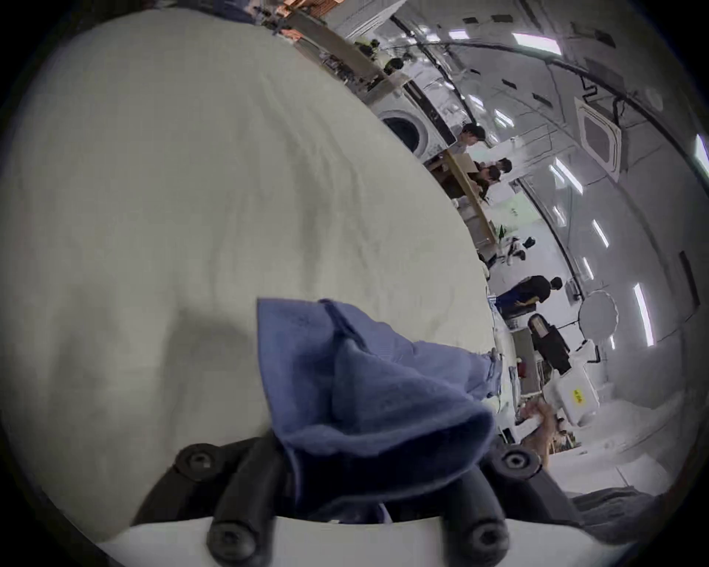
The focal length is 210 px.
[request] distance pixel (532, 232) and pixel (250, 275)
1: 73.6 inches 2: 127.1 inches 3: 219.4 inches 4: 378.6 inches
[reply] 3
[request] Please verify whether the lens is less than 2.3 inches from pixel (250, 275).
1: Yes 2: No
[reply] 2
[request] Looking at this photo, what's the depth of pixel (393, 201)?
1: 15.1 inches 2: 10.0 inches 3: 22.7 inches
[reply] 1
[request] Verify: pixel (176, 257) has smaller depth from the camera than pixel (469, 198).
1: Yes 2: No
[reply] 1
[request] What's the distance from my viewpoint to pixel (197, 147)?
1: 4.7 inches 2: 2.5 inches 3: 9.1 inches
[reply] 1
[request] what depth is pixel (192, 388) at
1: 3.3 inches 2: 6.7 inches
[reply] 1
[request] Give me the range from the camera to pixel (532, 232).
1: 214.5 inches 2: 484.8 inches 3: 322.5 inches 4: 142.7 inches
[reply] 4
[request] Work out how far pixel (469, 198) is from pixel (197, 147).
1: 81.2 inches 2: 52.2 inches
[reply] 1
